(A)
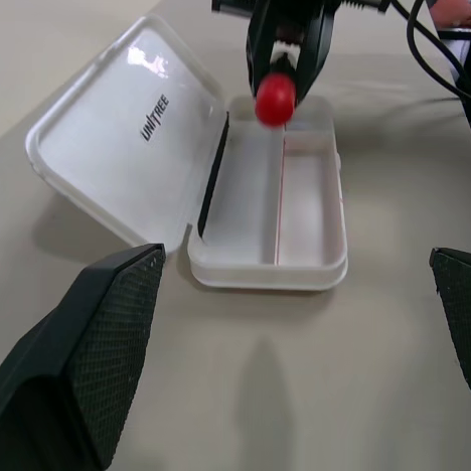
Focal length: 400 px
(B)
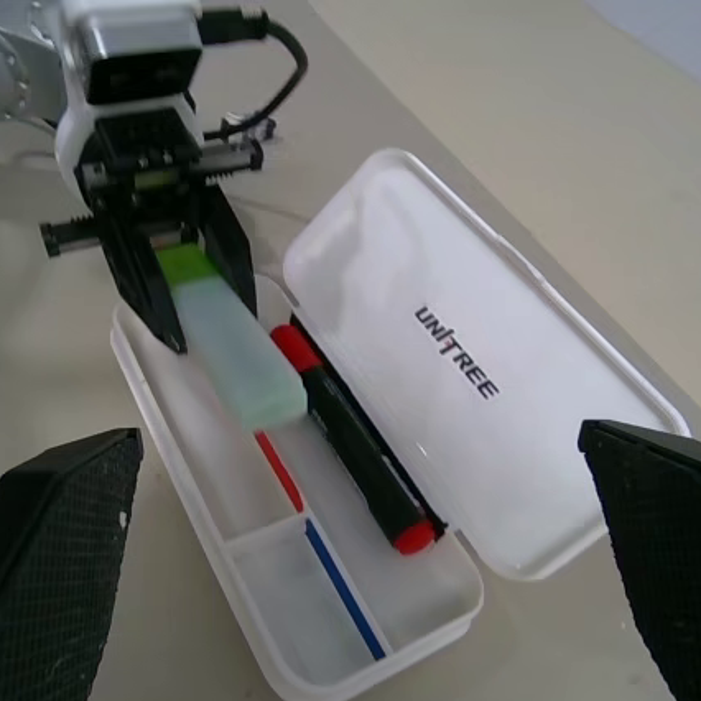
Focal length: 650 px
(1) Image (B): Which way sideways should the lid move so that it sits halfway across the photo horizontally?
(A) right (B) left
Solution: B
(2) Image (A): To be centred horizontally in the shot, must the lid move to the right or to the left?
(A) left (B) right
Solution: B
